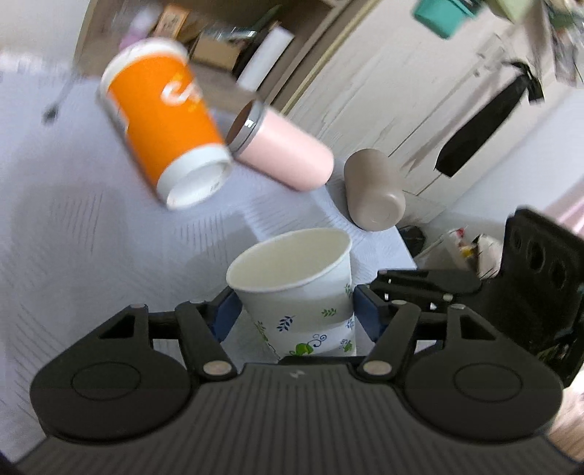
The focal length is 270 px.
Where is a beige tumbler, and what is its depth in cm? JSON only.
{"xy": [376, 200], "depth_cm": 31.4}
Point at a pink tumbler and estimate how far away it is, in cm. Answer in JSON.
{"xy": [264, 140], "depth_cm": 24.4}
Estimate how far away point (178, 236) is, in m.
0.185
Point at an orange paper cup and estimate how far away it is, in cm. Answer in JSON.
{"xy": [149, 90], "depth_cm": 16.2}
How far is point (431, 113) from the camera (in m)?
0.685
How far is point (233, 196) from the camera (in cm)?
24.4
